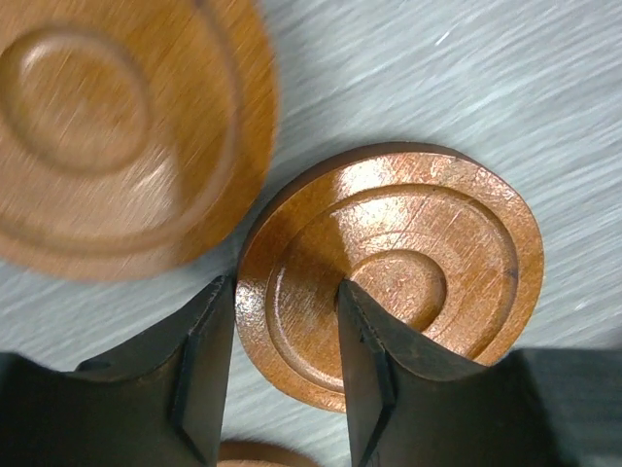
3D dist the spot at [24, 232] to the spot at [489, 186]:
14.3 centimeters
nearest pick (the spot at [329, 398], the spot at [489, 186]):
The spot at [489, 186]
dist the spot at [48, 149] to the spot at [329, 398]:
13.1 centimeters
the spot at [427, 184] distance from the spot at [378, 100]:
2.9 centimeters
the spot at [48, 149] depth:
11.5 centimeters
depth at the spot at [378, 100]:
12.7 centimeters
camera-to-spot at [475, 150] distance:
13.8 centimeters
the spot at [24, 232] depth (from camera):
12.3 centimeters
